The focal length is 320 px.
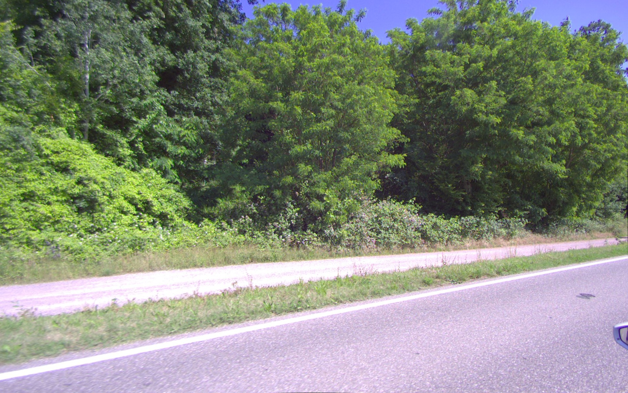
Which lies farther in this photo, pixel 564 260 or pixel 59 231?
pixel 59 231

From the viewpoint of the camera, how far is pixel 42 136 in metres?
10.5

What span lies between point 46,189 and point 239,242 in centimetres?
596

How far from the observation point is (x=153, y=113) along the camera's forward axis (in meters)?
13.3

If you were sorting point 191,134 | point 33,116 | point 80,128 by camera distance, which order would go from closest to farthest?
point 33,116 → point 80,128 → point 191,134

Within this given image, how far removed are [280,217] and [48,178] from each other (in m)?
7.40

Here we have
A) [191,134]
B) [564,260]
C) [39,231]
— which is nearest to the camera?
[564,260]

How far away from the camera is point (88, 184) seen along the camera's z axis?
999 centimetres

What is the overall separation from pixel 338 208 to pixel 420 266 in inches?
160

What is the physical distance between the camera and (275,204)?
13.4m

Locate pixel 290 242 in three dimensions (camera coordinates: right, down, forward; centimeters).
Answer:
(-99, 159, 1226)

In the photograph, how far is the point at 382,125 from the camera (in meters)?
13.1

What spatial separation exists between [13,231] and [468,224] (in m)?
17.4

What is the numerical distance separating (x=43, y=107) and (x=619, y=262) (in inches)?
684

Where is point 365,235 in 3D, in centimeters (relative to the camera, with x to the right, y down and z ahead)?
(187, 136, 1231)

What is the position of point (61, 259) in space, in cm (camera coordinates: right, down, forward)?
(-665, 151, 840)

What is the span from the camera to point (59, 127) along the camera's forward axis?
34.8 ft

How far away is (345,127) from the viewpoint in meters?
13.6

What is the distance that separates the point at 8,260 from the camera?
7444 millimetres

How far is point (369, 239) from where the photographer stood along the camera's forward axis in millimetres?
12648

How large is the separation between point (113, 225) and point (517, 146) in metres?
18.7

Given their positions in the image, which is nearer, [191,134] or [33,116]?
[33,116]

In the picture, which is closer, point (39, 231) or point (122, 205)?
point (39, 231)
